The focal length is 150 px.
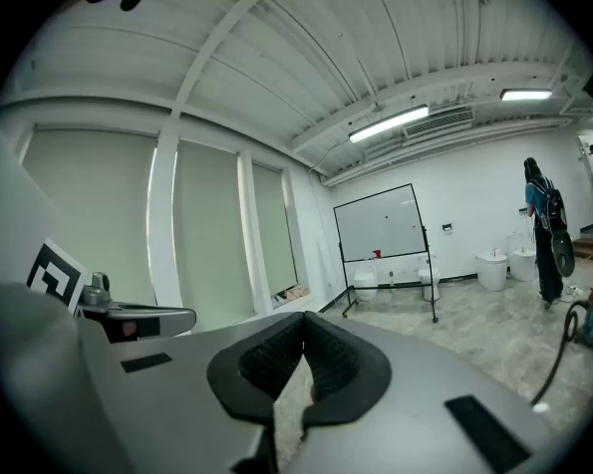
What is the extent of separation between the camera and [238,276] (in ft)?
5.809

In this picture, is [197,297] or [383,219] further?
[383,219]

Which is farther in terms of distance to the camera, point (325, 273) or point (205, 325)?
point (325, 273)

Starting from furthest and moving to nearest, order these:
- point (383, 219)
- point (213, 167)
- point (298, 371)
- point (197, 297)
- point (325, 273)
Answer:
point (325, 273)
point (383, 219)
point (213, 167)
point (197, 297)
point (298, 371)

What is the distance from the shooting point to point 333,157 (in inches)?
120.14

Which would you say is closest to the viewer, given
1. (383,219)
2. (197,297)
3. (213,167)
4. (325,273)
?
(197,297)

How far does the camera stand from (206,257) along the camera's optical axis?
1529 mm

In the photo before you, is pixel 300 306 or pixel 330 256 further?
pixel 330 256

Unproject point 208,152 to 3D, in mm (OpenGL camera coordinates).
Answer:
(-1158, 1097, -1678)

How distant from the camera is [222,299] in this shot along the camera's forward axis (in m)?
1.568

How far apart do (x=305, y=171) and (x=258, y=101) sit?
68.07 inches

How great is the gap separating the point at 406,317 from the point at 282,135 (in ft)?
11.075

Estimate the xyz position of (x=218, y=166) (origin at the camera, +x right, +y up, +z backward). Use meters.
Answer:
(-1.034, 0.924, -1.773)

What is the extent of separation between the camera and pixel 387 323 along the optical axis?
1.694 meters

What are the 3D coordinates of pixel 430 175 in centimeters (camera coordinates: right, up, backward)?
(271.1, 125.7, -230.6)

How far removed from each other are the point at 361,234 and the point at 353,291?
1.548 m

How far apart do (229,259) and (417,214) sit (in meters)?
2.476

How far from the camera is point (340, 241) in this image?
96.85 inches

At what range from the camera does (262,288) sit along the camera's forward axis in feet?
5.763

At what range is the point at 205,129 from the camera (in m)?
1.490

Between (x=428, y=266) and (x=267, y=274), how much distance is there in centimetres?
275.8

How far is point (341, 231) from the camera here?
2445mm

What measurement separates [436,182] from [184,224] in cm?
417.3
